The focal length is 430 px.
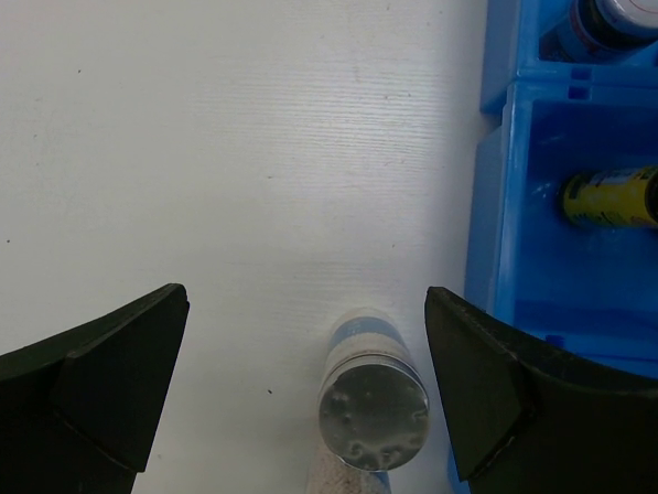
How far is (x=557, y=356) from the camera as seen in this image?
0.086 metres

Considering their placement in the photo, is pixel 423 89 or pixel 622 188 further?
pixel 423 89

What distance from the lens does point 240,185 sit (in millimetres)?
364

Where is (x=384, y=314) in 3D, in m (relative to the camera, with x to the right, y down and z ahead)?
(0.044, 0.054, 0.350)

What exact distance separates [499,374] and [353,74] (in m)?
0.317

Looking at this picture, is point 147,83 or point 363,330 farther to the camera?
point 147,83

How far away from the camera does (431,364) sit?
1.184 ft

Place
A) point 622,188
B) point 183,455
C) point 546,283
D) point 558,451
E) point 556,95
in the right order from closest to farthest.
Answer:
point 558,451 < point 556,95 < point 622,188 < point 546,283 < point 183,455

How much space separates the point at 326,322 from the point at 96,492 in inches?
10.89

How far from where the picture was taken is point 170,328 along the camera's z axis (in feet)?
0.443

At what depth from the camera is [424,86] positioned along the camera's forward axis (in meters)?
0.354

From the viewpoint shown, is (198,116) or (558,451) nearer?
(558,451)

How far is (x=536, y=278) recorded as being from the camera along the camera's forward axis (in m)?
0.352

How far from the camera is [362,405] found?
21.3 cm

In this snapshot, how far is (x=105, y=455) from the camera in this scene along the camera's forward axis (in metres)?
0.095

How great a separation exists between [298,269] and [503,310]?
17.1cm

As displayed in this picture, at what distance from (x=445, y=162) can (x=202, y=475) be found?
13.39 inches

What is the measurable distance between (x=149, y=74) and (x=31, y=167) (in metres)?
0.134

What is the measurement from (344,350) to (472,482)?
0.146 m

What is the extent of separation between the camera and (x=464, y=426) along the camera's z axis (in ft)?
0.358

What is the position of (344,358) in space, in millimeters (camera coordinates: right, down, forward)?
(8, 60, 233)

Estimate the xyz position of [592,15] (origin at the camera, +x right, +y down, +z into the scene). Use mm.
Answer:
(164, -144, 270)

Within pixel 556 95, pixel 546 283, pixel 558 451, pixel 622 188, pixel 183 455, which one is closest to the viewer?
pixel 558 451
